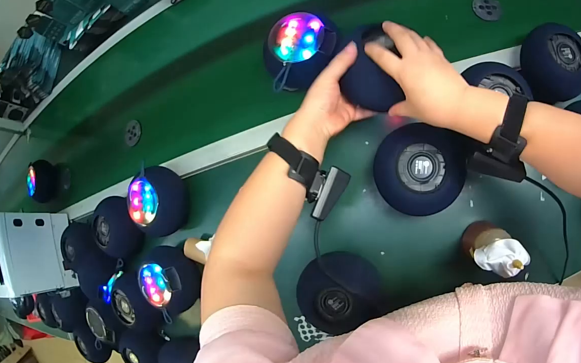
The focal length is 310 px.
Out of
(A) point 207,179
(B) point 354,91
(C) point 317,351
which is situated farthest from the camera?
(A) point 207,179

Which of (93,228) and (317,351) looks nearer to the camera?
(317,351)

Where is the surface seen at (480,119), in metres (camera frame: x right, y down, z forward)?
(0.186, -0.060, 0.262)

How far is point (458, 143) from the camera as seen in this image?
0.378 m

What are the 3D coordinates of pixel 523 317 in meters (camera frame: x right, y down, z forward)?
(0.182, 0.121, 0.185)

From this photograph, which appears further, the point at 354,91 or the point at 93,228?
the point at 93,228

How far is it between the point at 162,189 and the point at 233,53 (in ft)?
1.082

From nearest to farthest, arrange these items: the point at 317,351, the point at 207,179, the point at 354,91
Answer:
1. the point at 317,351
2. the point at 354,91
3. the point at 207,179

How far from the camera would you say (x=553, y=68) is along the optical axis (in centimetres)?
31.8

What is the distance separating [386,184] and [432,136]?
0.092 metres

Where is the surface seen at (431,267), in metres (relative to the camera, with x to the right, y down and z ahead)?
(0.221, 0.144, 0.451)

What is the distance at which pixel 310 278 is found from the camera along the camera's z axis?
0.444m

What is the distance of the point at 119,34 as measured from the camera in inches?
28.71

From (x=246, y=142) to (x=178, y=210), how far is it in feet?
0.694

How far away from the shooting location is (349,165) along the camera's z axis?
51.3cm

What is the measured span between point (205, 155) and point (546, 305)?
588 millimetres

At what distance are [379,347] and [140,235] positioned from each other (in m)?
0.609

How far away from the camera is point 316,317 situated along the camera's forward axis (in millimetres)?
439

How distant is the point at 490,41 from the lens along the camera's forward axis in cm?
41.8

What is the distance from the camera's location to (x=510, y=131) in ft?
0.795

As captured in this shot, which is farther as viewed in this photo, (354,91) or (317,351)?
(354,91)

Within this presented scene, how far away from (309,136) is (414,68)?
14.6 centimetres

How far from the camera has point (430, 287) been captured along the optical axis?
442 mm
